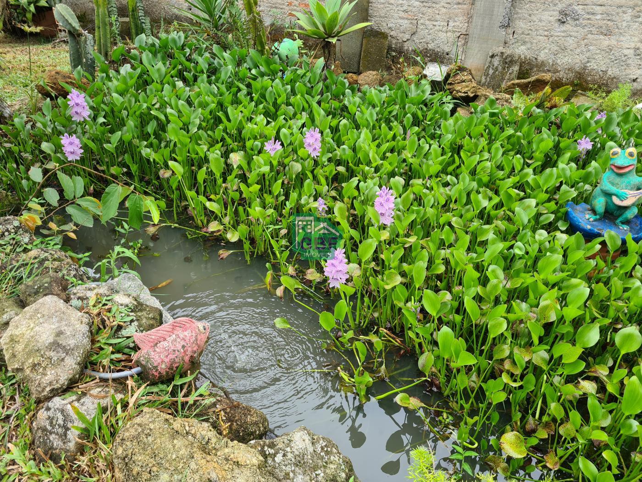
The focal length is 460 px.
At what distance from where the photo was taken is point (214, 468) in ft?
4.78

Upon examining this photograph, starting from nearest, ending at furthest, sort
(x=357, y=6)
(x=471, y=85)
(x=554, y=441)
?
(x=554, y=441) → (x=471, y=85) → (x=357, y=6)

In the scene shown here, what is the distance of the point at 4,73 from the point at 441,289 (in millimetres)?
4950

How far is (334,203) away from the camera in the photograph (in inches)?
118

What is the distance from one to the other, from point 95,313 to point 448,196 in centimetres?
207

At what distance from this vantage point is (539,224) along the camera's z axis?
2664 millimetres

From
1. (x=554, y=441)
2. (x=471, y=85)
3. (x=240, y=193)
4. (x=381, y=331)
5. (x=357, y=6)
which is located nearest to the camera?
(x=554, y=441)

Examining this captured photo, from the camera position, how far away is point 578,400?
2.16 m

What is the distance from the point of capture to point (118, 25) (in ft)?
20.3

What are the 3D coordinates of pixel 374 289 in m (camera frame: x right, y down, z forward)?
(0.29, 0.27, 2.53)

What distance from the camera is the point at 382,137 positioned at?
133 inches

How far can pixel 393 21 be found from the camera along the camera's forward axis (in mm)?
5758

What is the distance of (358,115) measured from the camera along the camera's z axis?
3564mm

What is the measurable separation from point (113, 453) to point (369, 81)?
178 inches

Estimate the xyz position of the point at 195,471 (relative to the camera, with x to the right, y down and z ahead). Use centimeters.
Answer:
(-39, 71, 143)

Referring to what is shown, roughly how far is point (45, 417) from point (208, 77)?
11.8ft

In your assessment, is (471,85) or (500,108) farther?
(471,85)

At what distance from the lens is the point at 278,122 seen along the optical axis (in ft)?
11.0

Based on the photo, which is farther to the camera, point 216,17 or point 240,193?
point 216,17

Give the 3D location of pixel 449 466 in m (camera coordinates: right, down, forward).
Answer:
(0.53, 0.93, 1.92)

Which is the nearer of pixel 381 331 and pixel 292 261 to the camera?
pixel 381 331

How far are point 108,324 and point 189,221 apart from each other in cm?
145

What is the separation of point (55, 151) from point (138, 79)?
1287mm
